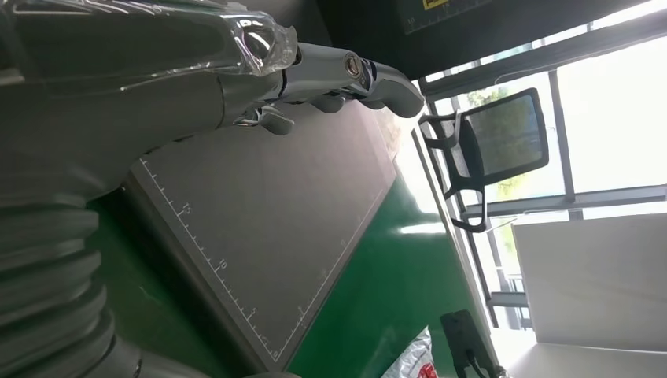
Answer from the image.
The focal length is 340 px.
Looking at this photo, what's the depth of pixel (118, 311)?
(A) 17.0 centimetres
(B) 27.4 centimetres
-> (A)
